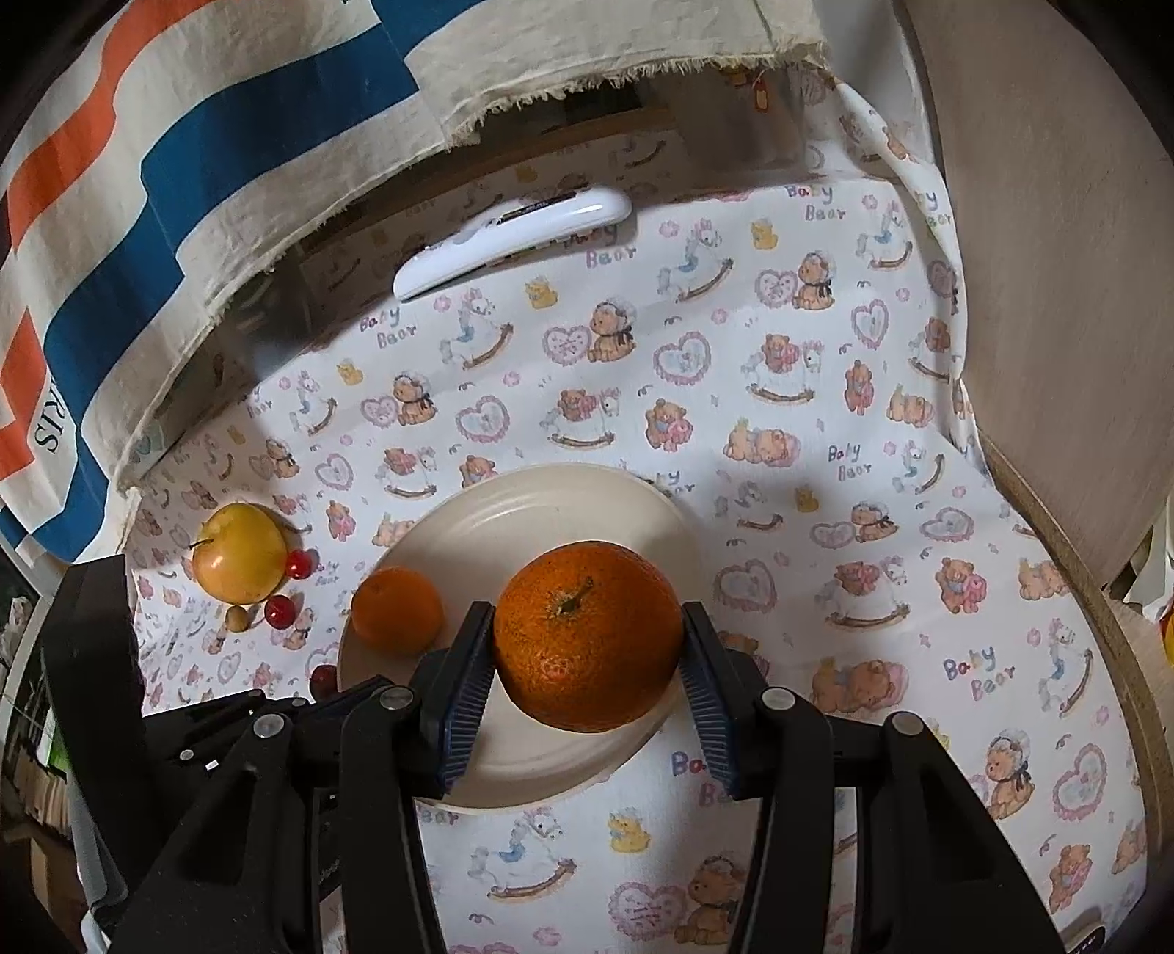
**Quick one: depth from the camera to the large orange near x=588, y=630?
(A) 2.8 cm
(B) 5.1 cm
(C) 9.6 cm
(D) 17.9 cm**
(C) 9.6 cm

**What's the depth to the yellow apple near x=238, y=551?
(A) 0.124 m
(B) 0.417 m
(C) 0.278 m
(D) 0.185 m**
(C) 0.278 m

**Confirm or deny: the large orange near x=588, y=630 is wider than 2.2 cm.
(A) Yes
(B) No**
(A) Yes

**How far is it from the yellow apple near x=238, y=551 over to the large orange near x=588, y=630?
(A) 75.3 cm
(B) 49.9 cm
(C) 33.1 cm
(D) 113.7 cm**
(C) 33.1 cm

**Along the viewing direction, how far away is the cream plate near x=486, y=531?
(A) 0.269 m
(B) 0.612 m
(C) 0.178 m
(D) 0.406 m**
(A) 0.269 m

